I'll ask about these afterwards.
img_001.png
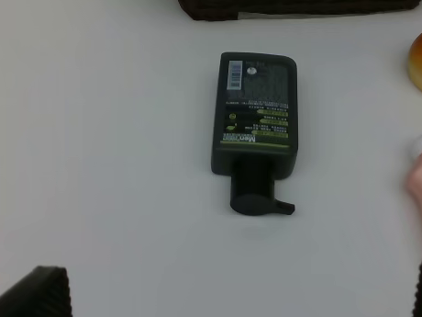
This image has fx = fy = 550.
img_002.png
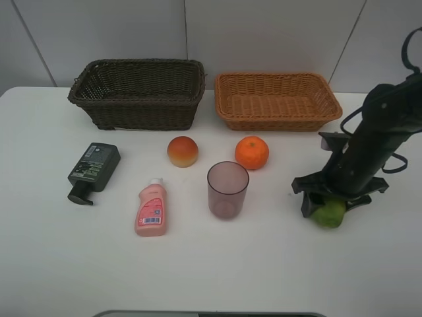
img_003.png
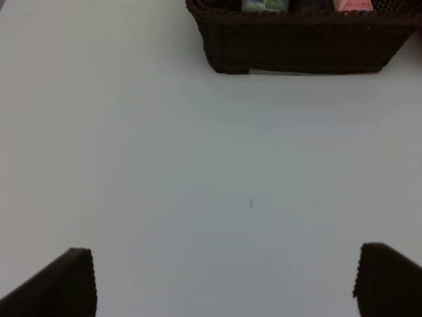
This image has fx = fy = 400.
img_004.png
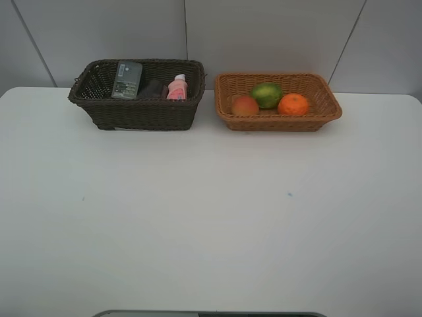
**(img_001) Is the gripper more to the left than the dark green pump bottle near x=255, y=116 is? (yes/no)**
yes

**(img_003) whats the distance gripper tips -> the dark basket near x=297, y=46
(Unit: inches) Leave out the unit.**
16.2

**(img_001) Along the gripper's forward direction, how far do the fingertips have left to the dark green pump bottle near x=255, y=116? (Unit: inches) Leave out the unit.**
11.5

